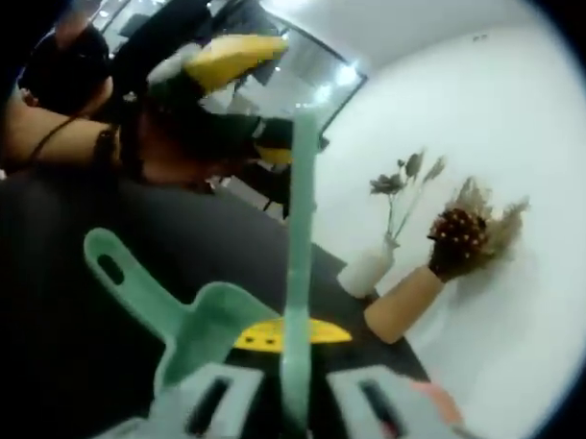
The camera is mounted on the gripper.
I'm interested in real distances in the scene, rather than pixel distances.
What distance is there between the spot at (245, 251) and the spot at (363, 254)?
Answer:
Approximately 9.0 inches
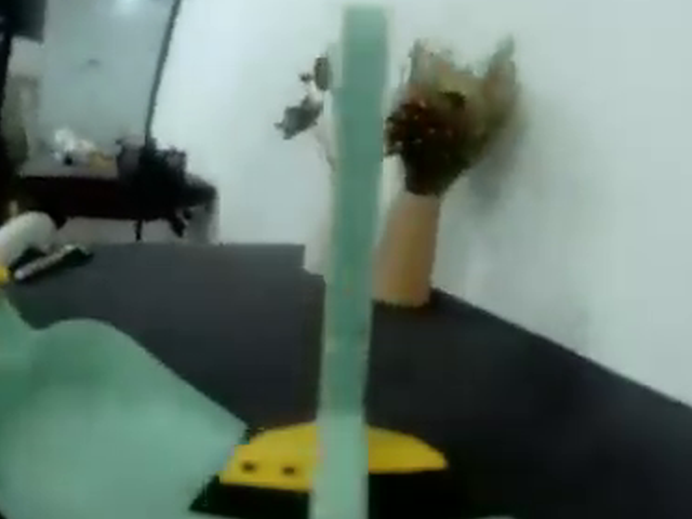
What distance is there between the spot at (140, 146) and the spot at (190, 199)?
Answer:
Approximately 9.8 inches
